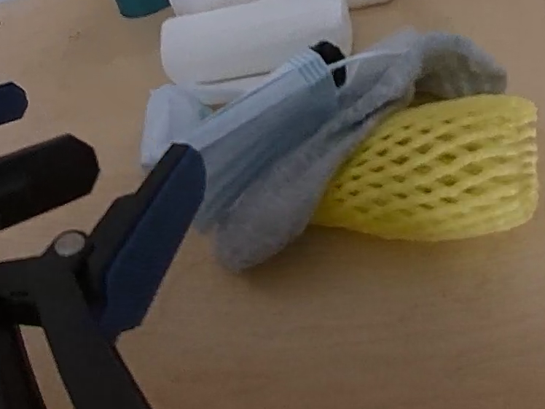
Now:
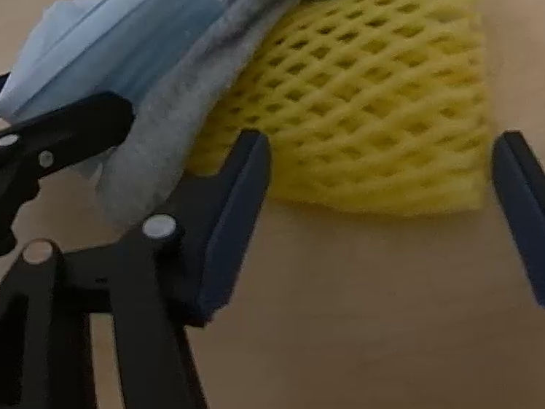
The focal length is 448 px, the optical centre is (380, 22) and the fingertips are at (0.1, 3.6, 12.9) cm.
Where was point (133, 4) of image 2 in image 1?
[283, 95]
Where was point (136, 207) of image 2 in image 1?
[269, 244]
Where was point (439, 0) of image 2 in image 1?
[515, 115]
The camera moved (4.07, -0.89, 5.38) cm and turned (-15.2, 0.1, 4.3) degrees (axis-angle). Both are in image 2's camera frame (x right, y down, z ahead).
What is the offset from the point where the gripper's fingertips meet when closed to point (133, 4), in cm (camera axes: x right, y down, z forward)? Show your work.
Match in image 1: (283, 95)
Lens distortion: too large to triangulate
Depth ≈ 12.7 cm
Right of the camera ≈ -7.9 cm
Down from the camera ≈ -0.6 cm
From the fingertips = (right, down, depth) − fingertips = (-7.9, -0.6, 12.7) − (0.1, 3.6, 12.9) = (-8.0, -4.2, -0.2) cm
Between the fingers? no
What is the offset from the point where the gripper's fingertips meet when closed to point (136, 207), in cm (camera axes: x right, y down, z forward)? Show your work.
Match in image 1: (269, 244)
Lens distortion: too large to triangulate
Depth ≈ 12.0 cm
Right of the camera ≈ -7.9 cm
Down from the camera ≈ 6.0 cm
From the fingertips = (right, down, depth) − fingertips = (-7.9, 6.0, 12.0) − (0.1, 3.6, 12.9) = (-8.0, 2.4, -0.9) cm
Between the fingers? no
